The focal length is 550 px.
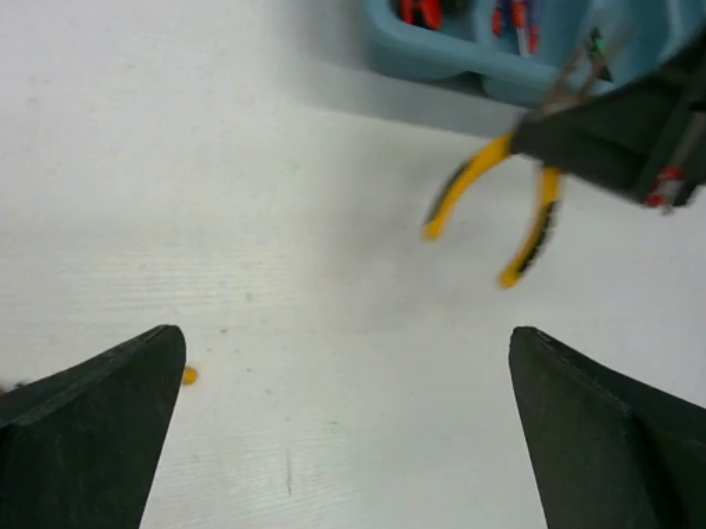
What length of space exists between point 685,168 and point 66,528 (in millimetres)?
289

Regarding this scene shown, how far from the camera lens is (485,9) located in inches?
17.99

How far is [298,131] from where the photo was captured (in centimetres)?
41.6

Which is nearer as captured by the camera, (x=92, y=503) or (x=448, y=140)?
(x=92, y=503)

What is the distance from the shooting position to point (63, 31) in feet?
1.150

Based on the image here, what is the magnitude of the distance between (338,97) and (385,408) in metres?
0.247

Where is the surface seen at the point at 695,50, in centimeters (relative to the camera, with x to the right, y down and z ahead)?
(17.1, -10.6, 26.6)

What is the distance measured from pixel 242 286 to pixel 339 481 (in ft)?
0.506

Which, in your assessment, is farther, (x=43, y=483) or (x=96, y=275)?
(x=96, y=275)

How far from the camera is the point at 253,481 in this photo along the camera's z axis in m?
0.355

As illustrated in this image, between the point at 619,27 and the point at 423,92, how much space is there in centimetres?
28.6

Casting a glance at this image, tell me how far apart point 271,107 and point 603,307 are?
37.8 centimetres

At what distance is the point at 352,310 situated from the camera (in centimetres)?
41.0

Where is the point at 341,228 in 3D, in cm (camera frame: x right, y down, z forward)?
(-0.9, -2.7, 41.8)

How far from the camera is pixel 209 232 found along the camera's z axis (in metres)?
0.370

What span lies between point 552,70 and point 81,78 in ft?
1.124

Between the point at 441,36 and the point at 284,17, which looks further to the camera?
the point at 284,17

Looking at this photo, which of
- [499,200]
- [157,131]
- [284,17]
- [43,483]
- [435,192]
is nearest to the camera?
[43,483]

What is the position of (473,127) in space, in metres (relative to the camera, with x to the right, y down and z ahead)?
(0.111, -0.127, 0.502)

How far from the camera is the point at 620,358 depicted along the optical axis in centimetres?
54.0

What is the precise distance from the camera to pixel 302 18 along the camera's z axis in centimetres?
43.6

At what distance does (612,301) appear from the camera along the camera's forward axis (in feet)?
1.803

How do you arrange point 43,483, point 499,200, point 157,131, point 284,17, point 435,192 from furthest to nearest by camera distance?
point 499,200 > point 435,192 > point 284,17 > point 157,131 > point 43,483
